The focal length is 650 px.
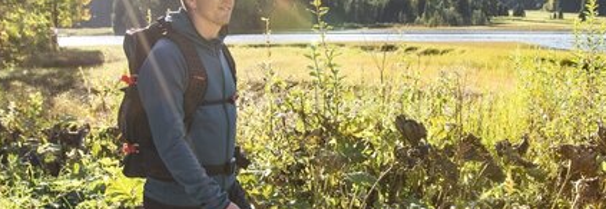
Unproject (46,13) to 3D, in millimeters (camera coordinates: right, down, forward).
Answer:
(-14956, -5304, 39386)

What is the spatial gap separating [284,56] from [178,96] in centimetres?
3853

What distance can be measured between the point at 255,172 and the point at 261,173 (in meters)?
0.07

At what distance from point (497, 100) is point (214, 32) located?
6431 mm

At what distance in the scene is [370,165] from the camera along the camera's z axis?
560cm

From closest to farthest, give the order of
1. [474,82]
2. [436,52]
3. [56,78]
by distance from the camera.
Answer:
[474,82], [56,78], [436,52]

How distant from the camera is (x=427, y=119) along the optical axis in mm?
6406

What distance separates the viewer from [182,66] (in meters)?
2.98

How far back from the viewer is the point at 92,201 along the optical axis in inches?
252

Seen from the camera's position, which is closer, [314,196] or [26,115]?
[314,196]

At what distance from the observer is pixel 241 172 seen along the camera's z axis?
5422 mm

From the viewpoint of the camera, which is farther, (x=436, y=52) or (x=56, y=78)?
(x=436, y=52)

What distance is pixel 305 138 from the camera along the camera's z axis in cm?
570

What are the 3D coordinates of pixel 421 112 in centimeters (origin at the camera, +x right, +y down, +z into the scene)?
(126, 8, 680)

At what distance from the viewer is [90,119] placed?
35.4 feet

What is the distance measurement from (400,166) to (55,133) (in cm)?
487

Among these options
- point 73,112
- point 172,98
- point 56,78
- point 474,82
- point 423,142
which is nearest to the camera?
point 172,98

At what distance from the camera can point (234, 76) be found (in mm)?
3424

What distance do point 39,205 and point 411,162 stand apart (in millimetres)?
3900

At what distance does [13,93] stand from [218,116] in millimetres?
18733

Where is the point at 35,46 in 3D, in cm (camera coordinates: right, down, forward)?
(-1371, -296, 3454)

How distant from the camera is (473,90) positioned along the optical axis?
383 inches

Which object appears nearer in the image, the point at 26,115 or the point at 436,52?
the point at 26,115
